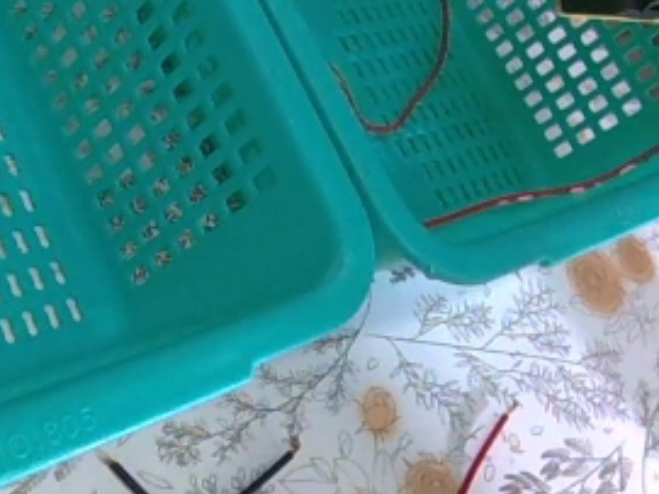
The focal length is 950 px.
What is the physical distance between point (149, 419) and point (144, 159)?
131 millimetres

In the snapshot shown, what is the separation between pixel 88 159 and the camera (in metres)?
0.345

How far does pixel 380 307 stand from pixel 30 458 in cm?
24.0

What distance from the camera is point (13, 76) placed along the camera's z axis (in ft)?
1.176

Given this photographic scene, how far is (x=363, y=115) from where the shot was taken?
46.5 centimetres

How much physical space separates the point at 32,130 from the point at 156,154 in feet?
0.206

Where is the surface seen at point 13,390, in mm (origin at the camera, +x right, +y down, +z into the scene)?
(-104, 47, 300)

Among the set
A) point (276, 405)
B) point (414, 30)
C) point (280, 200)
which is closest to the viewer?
point (280, 200)

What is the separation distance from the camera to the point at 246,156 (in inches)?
11.96

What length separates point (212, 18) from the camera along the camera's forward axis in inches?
11.86

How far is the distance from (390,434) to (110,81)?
0.182 meters

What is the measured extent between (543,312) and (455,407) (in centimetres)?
8.7

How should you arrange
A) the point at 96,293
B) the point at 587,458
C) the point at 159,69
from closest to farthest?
the point at 159,69 < the point at 96,293 < the point at 587,458

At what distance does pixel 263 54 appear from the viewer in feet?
0.970

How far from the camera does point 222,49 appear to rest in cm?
30.1

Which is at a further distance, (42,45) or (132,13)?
(42,45)

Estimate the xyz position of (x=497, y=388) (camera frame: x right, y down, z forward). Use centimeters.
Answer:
(7.5, 6.4, 44.3)

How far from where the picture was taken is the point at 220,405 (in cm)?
35.7

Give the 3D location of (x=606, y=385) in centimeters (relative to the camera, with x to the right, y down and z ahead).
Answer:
(13.6, 6.9, 48.6)

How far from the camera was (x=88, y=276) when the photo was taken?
34.2 centimetres

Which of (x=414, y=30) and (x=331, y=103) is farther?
(x=414, y=30)

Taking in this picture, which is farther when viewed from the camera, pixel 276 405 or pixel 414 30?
pixel 414 30

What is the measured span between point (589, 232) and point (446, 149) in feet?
0.495
